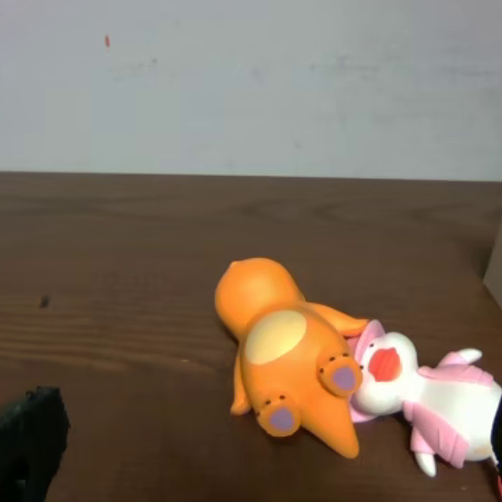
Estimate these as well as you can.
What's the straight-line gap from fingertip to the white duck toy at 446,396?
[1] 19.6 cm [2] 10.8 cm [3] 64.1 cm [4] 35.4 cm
[1]

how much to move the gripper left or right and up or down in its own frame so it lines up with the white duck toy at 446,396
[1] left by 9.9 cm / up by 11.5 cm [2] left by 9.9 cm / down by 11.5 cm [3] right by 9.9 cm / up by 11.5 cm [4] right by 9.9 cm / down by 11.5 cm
[4]

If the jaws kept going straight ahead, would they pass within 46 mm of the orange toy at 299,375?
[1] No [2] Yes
[1]

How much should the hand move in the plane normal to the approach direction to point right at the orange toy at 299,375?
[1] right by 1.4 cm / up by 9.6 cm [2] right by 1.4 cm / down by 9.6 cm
[2]

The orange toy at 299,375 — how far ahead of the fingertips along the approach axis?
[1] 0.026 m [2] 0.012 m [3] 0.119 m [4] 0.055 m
[3]

